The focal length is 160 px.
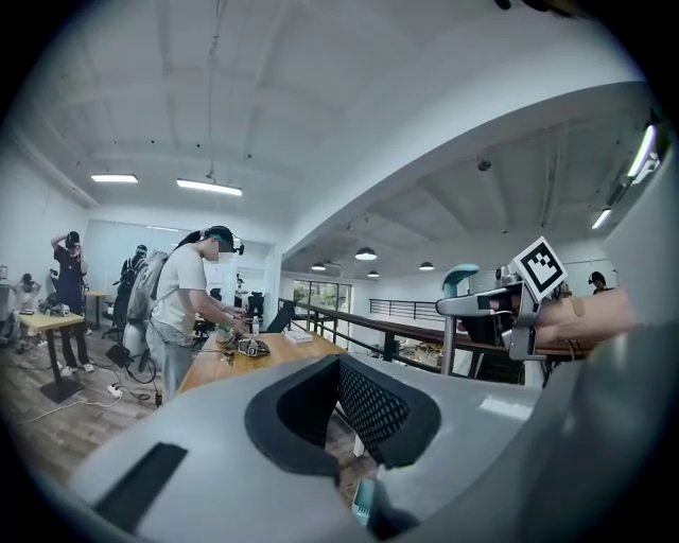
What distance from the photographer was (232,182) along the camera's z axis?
10.284 ft

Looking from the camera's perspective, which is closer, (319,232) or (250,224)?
(319,232)

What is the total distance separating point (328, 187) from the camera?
217.8 cm

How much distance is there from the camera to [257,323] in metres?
1.352

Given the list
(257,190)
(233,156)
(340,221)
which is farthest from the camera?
(257,190)

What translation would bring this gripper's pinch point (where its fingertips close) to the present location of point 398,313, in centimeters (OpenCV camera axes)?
(301.8, 201.5, 774.3)

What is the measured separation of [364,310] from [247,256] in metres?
6.463

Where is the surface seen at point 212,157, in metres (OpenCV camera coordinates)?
(-2.598, -2.381, 2.343)

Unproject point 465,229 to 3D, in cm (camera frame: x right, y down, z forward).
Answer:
(445.6, -155.7, 474.3)

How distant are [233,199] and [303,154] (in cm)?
208.1

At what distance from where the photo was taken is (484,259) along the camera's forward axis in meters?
4.681

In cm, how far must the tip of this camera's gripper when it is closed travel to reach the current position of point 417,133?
154.1

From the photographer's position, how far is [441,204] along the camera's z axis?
12.069ft

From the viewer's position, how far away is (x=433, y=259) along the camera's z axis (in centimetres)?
627.5

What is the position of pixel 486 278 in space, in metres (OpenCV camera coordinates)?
(5.751, 0.198, 4.996)

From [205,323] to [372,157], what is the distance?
12.411 feet

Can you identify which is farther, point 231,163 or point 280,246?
point 280,246

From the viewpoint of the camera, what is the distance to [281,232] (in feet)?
13.020

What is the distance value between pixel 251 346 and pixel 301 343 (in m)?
0.511

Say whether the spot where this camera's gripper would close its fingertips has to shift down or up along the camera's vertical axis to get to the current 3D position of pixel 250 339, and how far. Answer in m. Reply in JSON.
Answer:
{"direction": "down", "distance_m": 0.372}

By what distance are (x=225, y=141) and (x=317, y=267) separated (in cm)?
476.9

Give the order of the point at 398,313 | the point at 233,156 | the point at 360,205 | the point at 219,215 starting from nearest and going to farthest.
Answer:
the point at 360,205 → the point at 233,156 → the point at 219,215 → the point at 398,313

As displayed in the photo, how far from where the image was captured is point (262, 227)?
372.6cm

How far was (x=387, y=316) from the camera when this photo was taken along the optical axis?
27.452 feet

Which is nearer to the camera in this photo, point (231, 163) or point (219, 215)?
point (231, 163)

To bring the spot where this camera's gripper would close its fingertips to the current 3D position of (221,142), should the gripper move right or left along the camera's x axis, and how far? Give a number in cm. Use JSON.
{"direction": "left", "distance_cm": 221.8}

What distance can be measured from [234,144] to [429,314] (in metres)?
8.469
